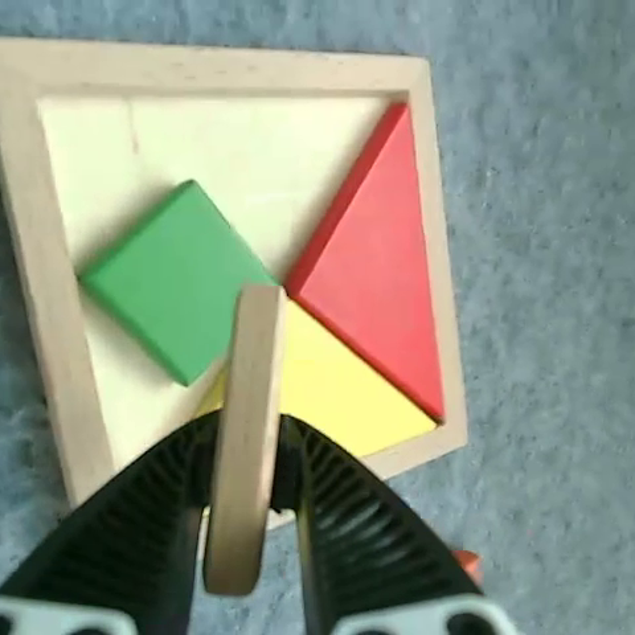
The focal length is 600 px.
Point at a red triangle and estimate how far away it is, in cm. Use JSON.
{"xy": [379, 283], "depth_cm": 17.6}
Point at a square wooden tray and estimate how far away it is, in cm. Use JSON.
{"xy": [9, 199], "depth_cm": 12.1}
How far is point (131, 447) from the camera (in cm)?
14.3
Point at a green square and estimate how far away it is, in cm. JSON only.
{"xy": [173, 281], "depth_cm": 13.9}
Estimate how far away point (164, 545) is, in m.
0.087
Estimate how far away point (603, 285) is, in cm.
26.2
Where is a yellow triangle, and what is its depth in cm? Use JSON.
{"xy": [345, 384], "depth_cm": 17.1}
